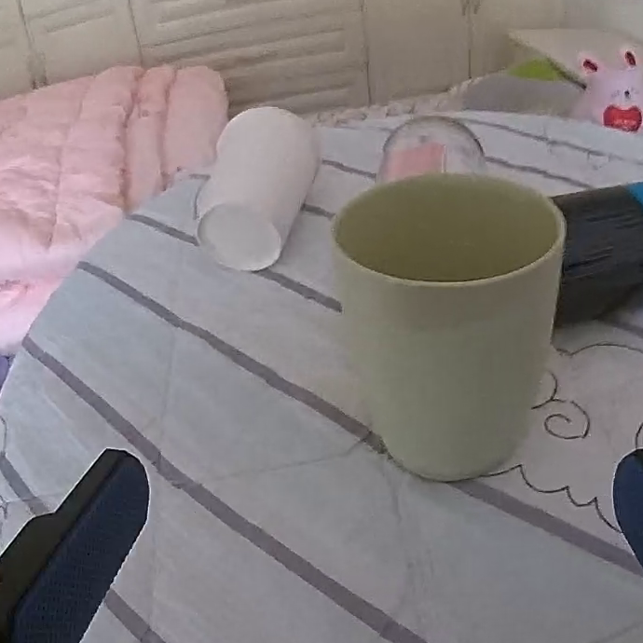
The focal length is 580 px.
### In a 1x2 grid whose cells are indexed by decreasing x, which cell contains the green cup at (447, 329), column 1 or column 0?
Column 0

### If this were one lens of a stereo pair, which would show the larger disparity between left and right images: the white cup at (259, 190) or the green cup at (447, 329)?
The green cup

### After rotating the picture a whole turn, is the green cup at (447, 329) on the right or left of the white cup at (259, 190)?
Right

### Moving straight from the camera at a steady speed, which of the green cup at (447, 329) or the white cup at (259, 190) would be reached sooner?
The green cup

